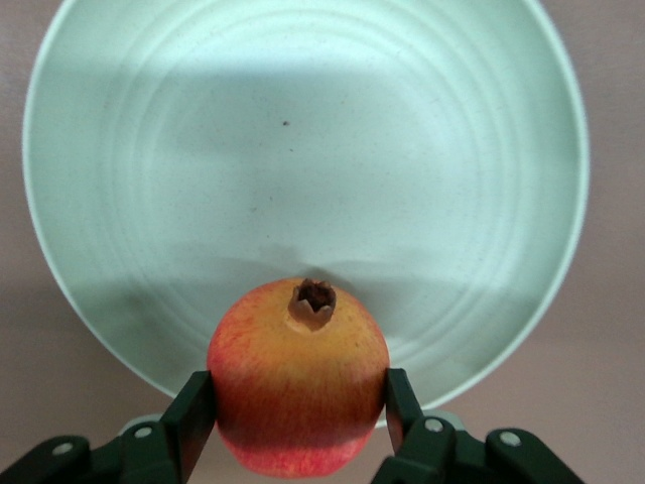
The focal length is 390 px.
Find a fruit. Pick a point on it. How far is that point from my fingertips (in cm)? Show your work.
Where the fingertips would meet: pixel (299, 385), depth ≈ 16.4 cm
Fruit: pixel (299, 376), depth ≈ 13.1 cm
Forward = object depth - fingertip depth = 13.1 - 16.4 = -3.3 cm
Right of the fingertips ≈ 0.2 cm
Down from the fingertips ≈ -1.5 cm
Straight-line distance = √(forward² + right² + down²) = √((-3.3)² + 0.2² + (-1.5)²) = 3.6 cm
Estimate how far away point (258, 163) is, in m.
0.170
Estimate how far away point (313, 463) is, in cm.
13.4
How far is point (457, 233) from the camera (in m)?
0.177
